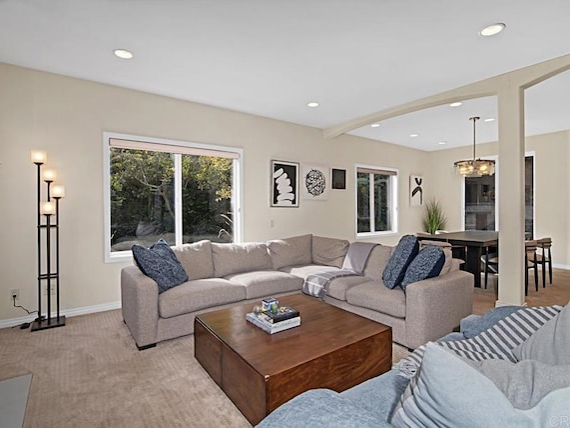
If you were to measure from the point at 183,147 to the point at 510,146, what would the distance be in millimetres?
4034

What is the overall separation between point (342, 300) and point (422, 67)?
2620 millimetres

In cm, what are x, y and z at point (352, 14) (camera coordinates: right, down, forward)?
(53, -154, 248)

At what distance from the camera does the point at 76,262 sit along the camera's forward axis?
3.68 meters

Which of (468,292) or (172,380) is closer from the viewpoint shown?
(172,380)

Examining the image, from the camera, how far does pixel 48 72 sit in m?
3.49

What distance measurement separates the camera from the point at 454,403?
696mm

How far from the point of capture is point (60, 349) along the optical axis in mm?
2796

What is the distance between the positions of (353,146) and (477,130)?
231 centimetres

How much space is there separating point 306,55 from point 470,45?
1.50m

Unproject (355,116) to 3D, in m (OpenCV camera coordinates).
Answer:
(1.16, -1.59, 5.24)

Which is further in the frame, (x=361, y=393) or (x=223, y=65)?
(x=223, y=65)

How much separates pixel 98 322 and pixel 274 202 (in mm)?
2948

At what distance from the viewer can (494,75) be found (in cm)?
363

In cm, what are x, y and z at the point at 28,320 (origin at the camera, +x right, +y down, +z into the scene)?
(-277, 115, 341)

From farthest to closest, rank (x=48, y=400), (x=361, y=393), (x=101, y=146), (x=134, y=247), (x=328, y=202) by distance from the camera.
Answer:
1. (x=328, y=202)
2. (x=101, y=146)
3. (x=134, y=247)
4. (x=48, y=400)
5. (x=361, y=393)

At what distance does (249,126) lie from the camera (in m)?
5.05

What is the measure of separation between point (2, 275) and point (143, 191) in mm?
1686

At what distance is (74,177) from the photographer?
3.66 metres

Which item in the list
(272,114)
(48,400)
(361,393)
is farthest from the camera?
(272,114)

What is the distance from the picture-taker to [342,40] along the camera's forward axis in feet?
9.39

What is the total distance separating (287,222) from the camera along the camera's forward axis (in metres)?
5.53
